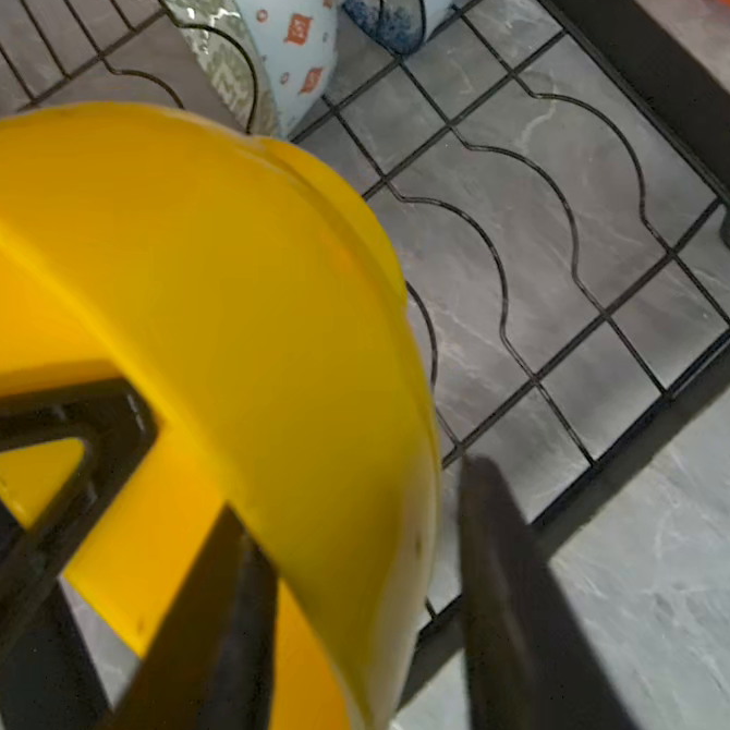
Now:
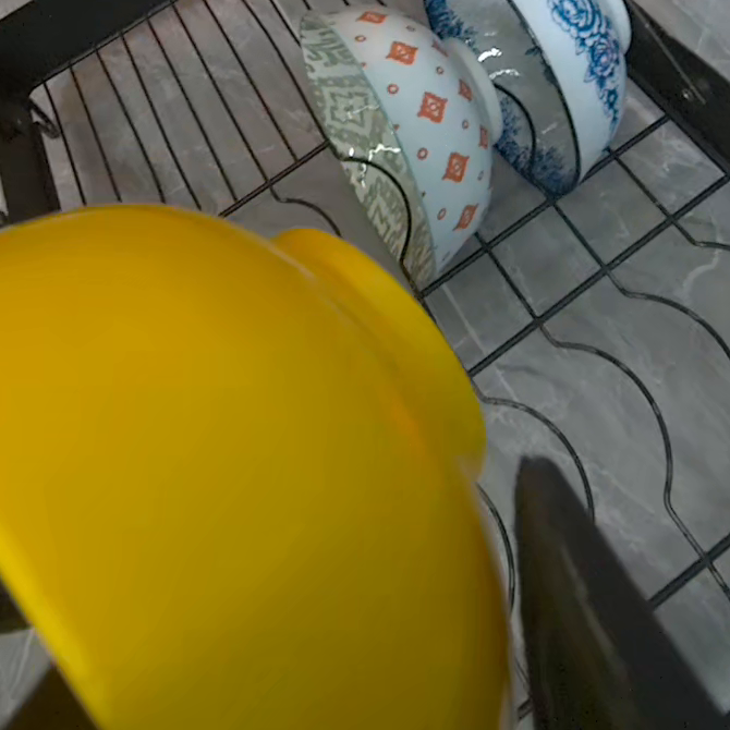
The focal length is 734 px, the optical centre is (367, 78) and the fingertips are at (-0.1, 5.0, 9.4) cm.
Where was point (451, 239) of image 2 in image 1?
[296, 103]
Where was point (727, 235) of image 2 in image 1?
[562, 87]
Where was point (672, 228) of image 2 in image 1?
[513, 82]
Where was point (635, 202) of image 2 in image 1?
[479, 58]
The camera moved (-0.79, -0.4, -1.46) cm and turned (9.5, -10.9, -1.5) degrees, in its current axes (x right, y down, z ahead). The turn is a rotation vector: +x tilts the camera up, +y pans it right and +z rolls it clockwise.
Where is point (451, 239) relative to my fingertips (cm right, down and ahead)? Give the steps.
In image 1: (296, 103)
Lens distortion: small
Without the rotation = (296, 103) rotated by (-9.5, 10.9, 1.5) degrees = (434, 227)
Parallax in x = 434 - 451 = -17 px
Pixels from centre = 434 - 367 = 67 px
Depth = (focal length × move right - pixels from centre × move ahead) / parallax = (734 × (-0.79) - 67 × (-1.46)) / (-17) = (-579.86 - (-97.82)) / (-17) = -482.04 / (-17) = 28.4 cm
Right of the camera ≈ 3.3 cm
Down from the camera ≈ 5.8 cm
From the fingertips = (right, down, depth) - fingertips = (3.3, 5.8, 28.4) - (-0.1, 5.0, 9.4) = (3.4, 0.8, 19.0) cm
Would closing now pinch that exact spot? no
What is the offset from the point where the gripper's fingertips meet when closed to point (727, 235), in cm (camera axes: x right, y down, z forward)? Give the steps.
In image 1: (562, 87)
Lens distortion: small, but non-square pixels can throw off triangulation
Depth ≈ 30.8 cm
Right of the camera ≈ 15.1 cm
Down from the camera ≈ 6.2 cm
From the fingertips = (right, down, depth) - fingertips = (15.1, 6.2, 30.8) - (-0.1, 5.0, 9.4) = (15.2, 1.2, 21.4) cm
Would closing now pinch that exact spot? no
